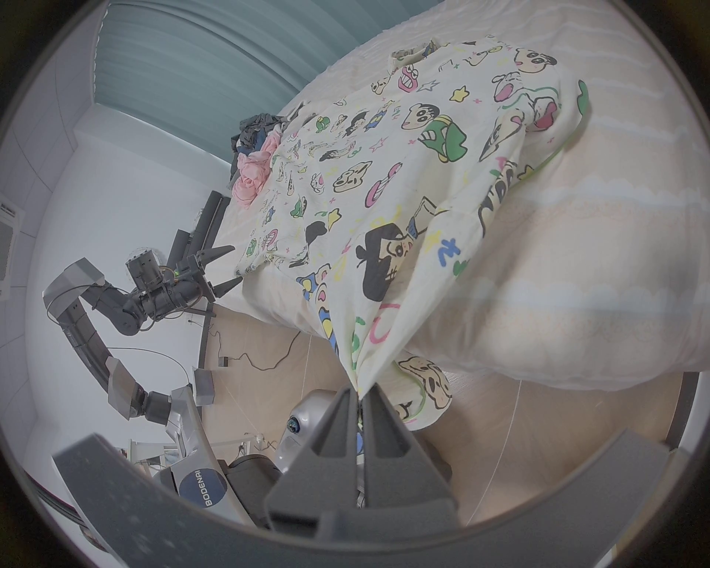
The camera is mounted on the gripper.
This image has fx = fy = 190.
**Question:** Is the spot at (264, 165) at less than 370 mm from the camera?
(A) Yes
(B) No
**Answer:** B

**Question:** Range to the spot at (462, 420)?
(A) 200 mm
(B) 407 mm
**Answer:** B

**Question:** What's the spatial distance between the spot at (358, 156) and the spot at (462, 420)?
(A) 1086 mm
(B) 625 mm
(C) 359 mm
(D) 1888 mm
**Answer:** B

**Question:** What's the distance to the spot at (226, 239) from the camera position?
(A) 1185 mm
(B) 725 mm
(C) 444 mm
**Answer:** B

